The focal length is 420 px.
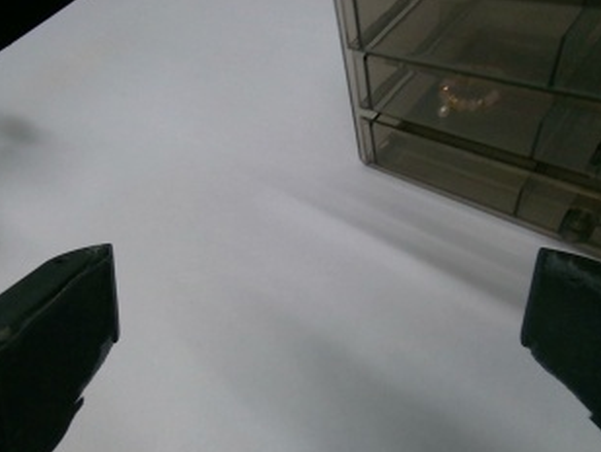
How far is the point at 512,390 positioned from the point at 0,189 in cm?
35.6

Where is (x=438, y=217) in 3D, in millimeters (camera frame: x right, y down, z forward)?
(65, -4, 203)

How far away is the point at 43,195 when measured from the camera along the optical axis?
293 mm

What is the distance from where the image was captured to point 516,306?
171 mm

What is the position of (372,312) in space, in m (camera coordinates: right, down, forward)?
(0.031, 0.037, 0.183)

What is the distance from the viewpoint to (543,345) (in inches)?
3.39

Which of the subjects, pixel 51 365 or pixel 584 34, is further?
pixel 584 34

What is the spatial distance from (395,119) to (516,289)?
0.286ft

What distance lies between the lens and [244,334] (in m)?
0.192

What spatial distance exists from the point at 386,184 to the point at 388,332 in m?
0.080

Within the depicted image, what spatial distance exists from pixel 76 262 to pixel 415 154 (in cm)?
16.1

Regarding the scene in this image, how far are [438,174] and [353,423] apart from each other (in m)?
0.115

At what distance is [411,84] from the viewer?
0.564 feet

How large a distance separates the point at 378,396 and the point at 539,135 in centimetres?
11.2

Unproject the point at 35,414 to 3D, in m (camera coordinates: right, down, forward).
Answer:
(-0.040, 0.028, 0.060)

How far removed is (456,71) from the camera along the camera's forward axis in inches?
6.08

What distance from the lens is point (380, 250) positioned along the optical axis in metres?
0.200

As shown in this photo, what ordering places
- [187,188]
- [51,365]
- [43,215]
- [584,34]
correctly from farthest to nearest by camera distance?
[43,215]
[187,188]
[584,34]
[51,365]

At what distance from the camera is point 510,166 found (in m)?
0.169

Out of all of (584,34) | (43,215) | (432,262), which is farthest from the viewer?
(43,215)

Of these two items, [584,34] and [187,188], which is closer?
[584,34]

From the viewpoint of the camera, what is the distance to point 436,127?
0.180 m

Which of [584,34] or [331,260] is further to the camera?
[331,260]
